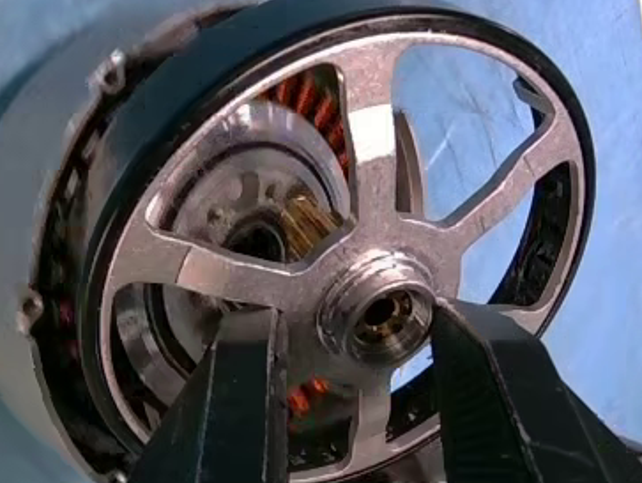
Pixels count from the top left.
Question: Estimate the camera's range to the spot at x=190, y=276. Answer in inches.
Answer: 3.5 in.

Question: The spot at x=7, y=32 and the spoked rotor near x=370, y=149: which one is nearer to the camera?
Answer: The spoked rotor near x=370, y=149.

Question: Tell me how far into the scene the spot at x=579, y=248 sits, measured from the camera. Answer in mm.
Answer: 120 mm.

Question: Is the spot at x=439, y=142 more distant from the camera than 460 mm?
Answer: No.

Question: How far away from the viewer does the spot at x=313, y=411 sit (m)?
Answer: 0.113 m.

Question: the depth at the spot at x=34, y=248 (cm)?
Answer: 9.7 cm.

